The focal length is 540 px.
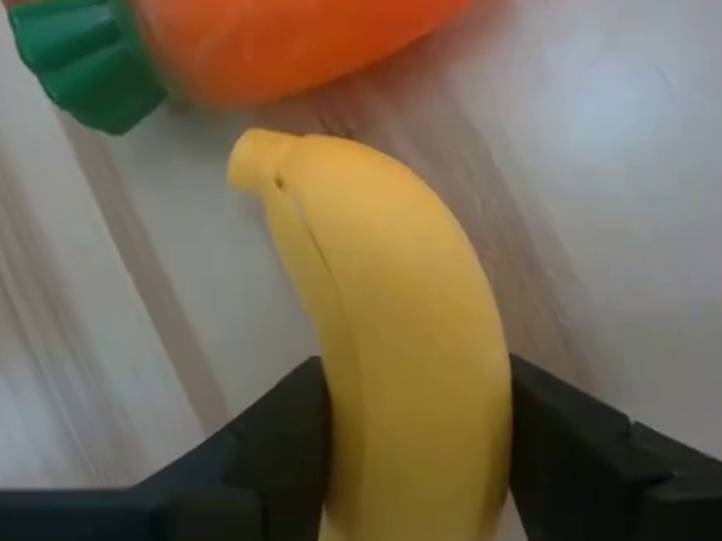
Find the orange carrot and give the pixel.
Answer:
[292,29]

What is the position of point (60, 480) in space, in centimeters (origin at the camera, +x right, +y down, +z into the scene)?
(-7.2, 5.1, 12.7)

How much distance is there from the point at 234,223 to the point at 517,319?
0.207ft

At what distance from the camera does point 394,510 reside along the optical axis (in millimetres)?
82

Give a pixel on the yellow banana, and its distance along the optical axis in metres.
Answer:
(392,296), 0.083 metres

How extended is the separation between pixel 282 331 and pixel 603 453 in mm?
70

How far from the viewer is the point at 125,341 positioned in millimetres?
123

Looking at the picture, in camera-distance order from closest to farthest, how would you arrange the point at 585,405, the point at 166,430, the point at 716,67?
the point at 585,405
the point at 716,67
the point at 166,430

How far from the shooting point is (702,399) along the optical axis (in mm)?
102

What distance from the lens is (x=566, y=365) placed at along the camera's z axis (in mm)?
106

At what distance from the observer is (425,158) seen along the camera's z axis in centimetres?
11.0

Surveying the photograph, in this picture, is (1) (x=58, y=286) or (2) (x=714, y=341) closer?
(2) (x=714, y=341)

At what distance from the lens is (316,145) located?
3.60 inches

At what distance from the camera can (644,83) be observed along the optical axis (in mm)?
103

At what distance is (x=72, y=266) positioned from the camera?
12.6 cm

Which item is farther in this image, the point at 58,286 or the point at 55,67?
the point at 58,286

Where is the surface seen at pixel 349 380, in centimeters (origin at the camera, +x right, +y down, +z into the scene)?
(-0.2, 1.7, 8.3)

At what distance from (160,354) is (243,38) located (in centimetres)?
7.3

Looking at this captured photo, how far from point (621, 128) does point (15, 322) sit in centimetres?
14.2
